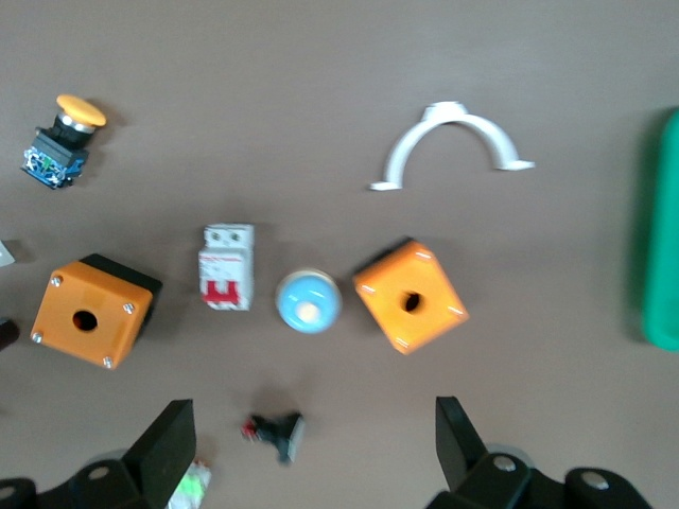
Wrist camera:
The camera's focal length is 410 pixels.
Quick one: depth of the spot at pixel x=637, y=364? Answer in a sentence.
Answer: The camera is separated from the spot at pixel x=637, y=364 by 18.9 in.
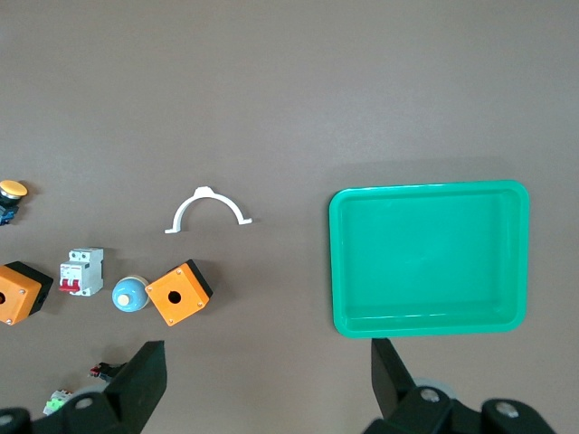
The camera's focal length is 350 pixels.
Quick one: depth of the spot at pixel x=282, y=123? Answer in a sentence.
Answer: The camera is separated from the spot at pixel x=282, y=123 by 23.2 in.
